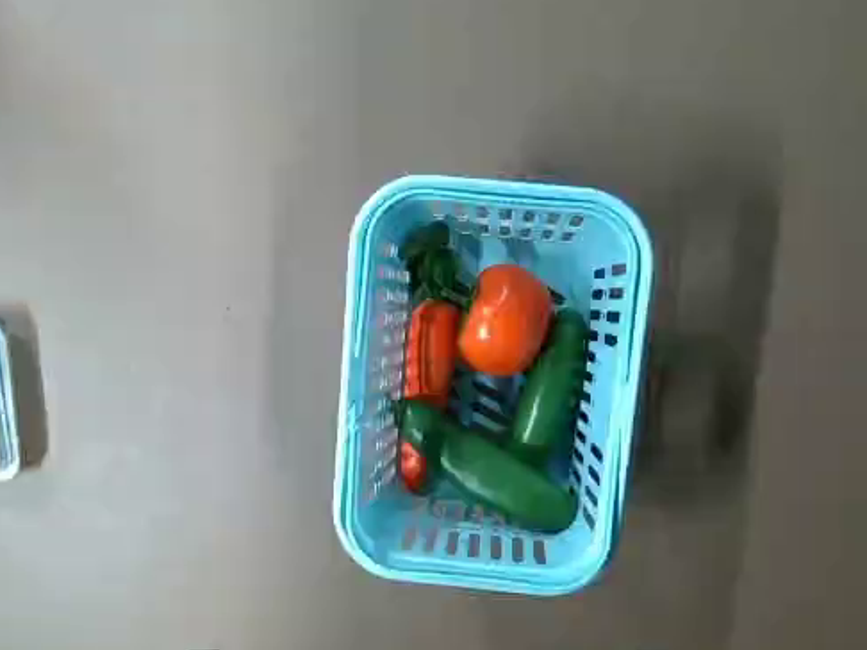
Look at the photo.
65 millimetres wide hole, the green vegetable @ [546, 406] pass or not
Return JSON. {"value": true}
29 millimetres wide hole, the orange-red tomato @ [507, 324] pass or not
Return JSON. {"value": false}
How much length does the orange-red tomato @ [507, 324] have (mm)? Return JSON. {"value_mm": 85}
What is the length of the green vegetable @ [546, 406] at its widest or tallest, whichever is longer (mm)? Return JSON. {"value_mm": 130}
